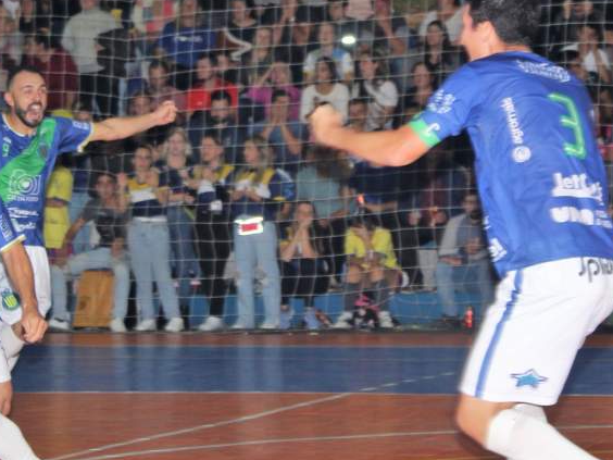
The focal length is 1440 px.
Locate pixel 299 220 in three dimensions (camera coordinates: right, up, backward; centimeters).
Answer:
(-8, 11, -1561)

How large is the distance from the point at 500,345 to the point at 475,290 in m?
10.1

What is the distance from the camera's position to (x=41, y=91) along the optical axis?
9705 mm

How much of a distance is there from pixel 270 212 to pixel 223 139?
1170mm

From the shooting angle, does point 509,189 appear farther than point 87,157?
No

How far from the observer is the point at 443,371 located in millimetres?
11609

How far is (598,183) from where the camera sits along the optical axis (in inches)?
207

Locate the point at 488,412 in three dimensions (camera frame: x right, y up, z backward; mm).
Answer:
(651, -653, -5128)

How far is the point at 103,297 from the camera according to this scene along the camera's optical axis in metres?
15.9

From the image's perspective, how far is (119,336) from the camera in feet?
49.8

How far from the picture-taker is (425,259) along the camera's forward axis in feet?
50.0

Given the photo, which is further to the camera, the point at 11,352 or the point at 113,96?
the point at 113,96

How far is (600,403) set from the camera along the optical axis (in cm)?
963

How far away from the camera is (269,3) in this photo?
16.8m

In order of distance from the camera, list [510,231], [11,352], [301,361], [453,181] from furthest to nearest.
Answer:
[453,181] > [301,361] > [11,352] > [510,231]

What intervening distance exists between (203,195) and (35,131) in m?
5.97

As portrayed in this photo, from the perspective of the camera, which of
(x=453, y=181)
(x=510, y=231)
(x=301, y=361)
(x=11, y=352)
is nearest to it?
(x=510, y=231)

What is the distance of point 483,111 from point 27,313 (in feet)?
8.43

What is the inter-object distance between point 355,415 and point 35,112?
116 inches

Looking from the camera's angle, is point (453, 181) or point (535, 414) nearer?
point (535, 414)

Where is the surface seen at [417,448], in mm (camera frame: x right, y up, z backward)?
(624, -1224, -8022)

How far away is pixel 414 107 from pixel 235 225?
7.58ft

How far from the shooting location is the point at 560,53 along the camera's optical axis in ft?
50.9
